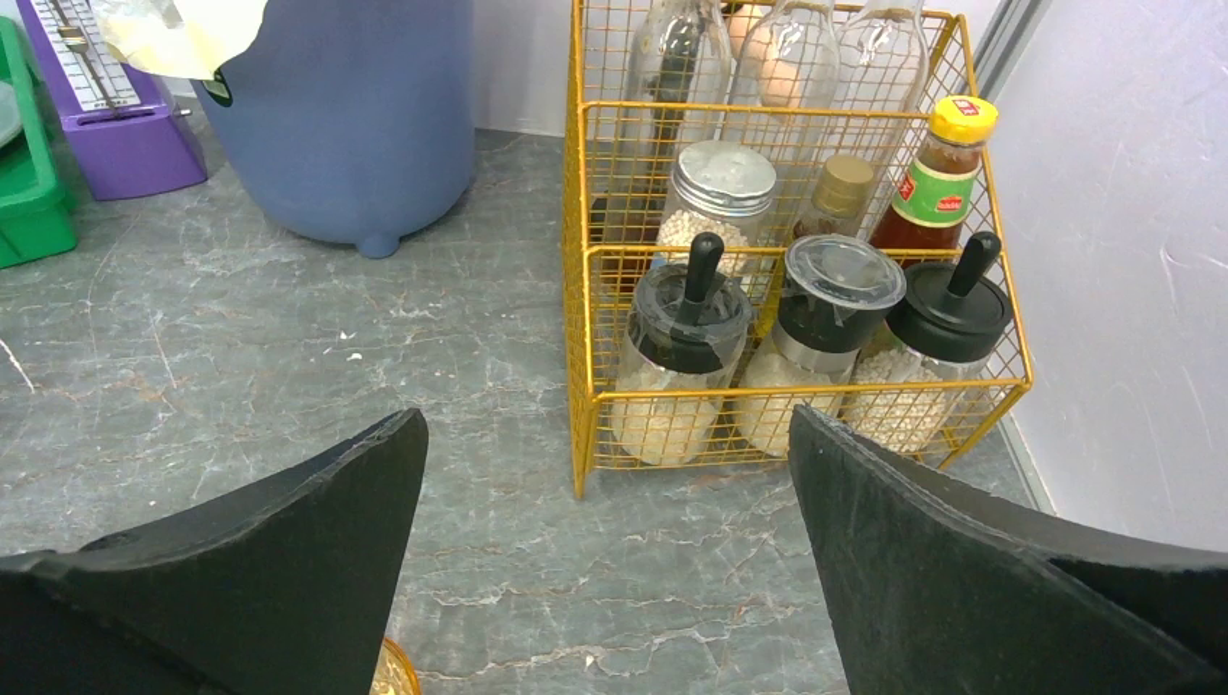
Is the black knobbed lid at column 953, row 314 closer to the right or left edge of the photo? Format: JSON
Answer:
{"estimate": "right"}
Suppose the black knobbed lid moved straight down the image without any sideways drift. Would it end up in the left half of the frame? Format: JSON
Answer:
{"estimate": "no"}
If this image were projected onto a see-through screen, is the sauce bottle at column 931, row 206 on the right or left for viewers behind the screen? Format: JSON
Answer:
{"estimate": "left"}
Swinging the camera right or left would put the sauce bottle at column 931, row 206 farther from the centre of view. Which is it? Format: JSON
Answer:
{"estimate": "left"}
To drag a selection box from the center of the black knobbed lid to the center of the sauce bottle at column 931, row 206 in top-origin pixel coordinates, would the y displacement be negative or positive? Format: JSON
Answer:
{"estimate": "negative"}
